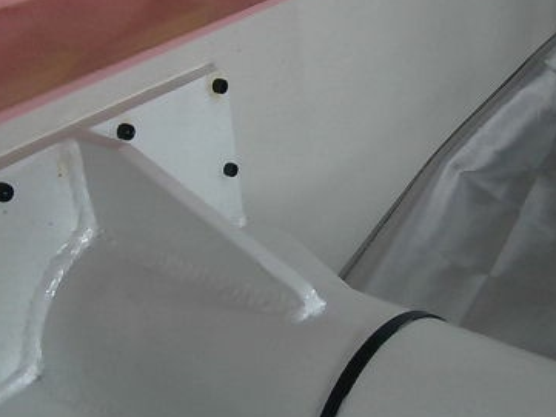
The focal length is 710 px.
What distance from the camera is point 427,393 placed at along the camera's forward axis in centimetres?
28.1

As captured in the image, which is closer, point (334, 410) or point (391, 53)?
point (334, 410)

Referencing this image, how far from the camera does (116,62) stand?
10.92 inches

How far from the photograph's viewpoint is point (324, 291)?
13.39 inches

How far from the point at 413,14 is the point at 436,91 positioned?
0.118 m

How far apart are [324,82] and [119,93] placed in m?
0.220

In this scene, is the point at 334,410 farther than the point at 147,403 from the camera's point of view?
No

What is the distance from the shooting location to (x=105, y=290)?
0.374m

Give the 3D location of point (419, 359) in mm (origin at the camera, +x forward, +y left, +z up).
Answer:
(295, -59, -63)

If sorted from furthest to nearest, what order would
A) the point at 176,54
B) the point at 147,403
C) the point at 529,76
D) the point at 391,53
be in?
the point at 529,76
the point at 391,53
the point at 176,54
the point at 147,403

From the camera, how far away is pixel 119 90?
41.2cm

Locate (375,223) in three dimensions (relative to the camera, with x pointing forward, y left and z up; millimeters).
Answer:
(728, -100, -16)

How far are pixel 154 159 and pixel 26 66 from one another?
0.520 feet

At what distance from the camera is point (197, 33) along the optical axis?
1.009 feet

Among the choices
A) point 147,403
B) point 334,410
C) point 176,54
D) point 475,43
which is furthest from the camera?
point 475,43

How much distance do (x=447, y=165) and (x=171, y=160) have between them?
0.435 meters

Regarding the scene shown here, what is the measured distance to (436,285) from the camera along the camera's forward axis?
2.211ft

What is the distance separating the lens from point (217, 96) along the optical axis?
465 millimetres

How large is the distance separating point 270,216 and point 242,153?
0.071 m

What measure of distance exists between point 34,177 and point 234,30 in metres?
0.183

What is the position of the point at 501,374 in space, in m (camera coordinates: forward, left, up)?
(0.288, -0.091, -0.068)

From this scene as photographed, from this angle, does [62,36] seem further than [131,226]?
No

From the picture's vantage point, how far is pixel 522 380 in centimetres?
28.5
